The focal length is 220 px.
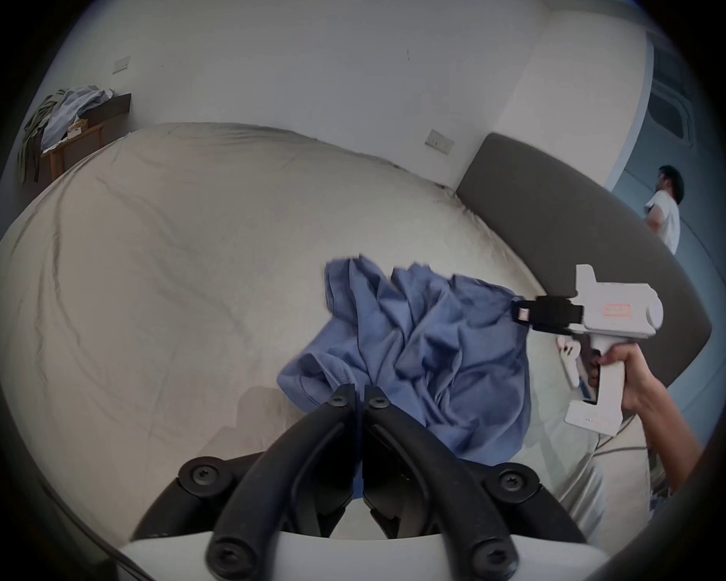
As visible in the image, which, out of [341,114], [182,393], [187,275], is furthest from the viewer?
[341,114]

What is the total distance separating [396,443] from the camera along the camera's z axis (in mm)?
63

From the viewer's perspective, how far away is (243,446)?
0.445ft

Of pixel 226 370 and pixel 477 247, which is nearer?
pixel 226 370

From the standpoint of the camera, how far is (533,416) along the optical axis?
266 mm

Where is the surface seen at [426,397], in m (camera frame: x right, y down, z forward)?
(0.064, 0.109, 0.201)

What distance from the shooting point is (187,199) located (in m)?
0.306

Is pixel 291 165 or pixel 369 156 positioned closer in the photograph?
pixel 291 165

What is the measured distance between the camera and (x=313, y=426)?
0.225 ft

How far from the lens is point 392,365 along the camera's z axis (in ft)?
0.705

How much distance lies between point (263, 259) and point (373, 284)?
156mm

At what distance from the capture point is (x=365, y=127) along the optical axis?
3.194 ft

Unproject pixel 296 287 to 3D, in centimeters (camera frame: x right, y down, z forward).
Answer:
(-8.6, -0.4, 27.6)

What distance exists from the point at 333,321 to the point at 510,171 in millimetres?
1155

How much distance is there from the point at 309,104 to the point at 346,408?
1279mm

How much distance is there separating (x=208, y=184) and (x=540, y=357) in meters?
0.840

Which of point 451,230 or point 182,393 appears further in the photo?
point 451,230

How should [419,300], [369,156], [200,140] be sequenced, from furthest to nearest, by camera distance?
[369,156]
[200,140]
[419,300]

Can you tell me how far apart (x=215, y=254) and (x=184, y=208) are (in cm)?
15.1

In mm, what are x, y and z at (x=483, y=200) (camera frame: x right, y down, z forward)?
(657, -490, 1019)

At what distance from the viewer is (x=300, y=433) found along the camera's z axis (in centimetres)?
6.4

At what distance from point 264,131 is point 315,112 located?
0.285 m

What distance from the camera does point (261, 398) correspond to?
0.172 m
